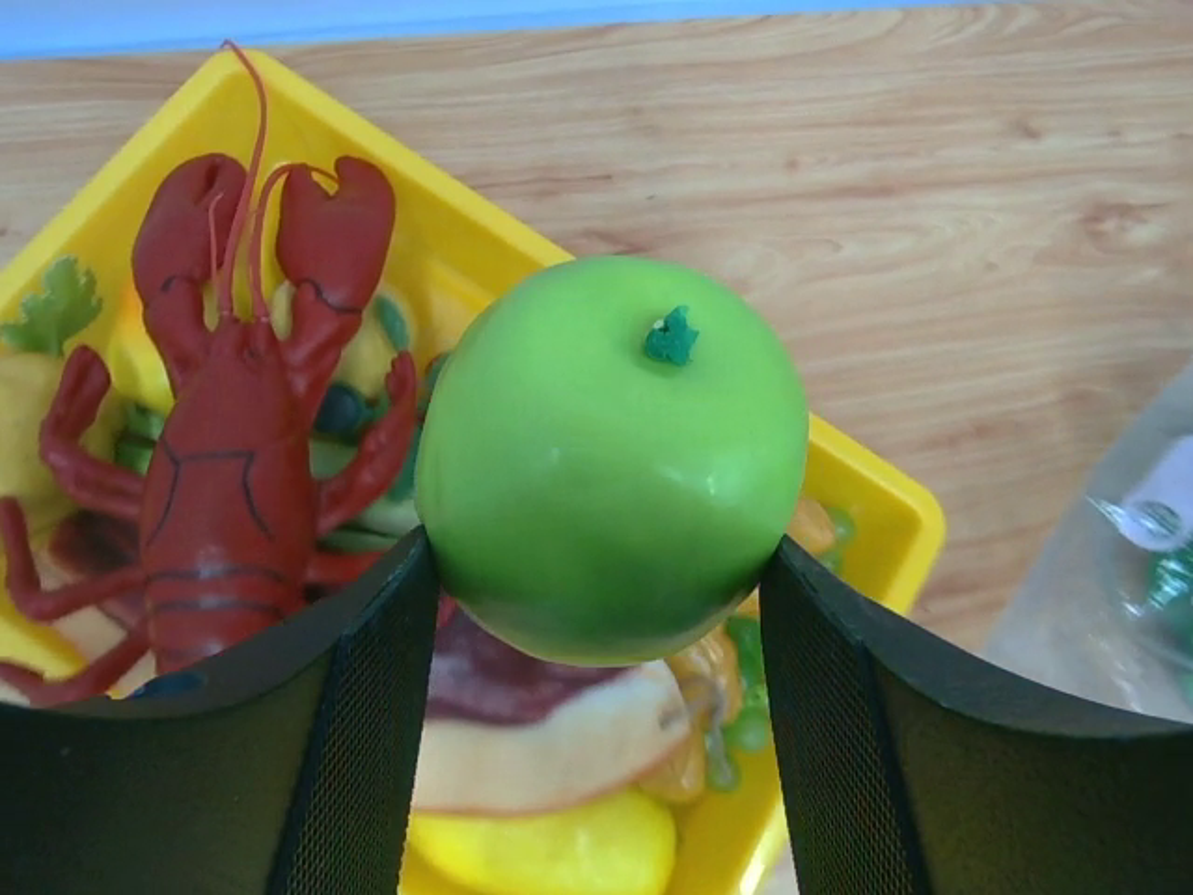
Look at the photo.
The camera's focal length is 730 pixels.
Q: If the round green fruit near (616, 446) is tapped gently on its right side as the camera sees it, so it shifts a bit, are the red lobster and the round green fruit near (616, 446) closer together or further apart afterwards?
A: Closer together.
Q: If a pan meant to centre the red lobster went the wrong way, which edge of the view would the red lobster drift toward, left or right?
A: Left.
Q: Suppose a cable pulls the round green fruit near (616, 446) and the red lobster toward the lens at the same speed. Does the round green fruit near (616, 446) arrive first?
A: Yes.
